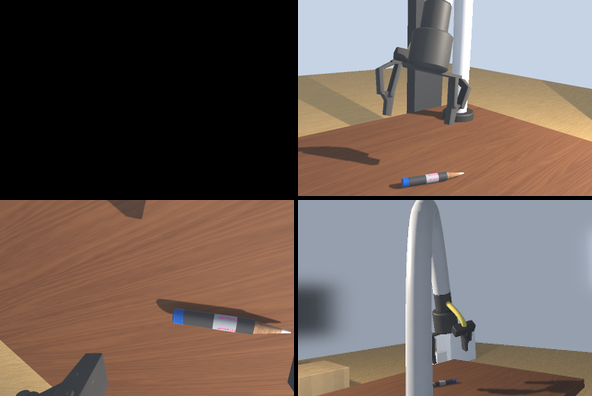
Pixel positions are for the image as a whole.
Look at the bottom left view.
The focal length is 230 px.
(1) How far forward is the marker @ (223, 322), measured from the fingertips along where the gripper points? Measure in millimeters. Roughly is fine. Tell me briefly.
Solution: 85 mm ahead.
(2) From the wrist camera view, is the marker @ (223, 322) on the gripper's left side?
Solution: No.
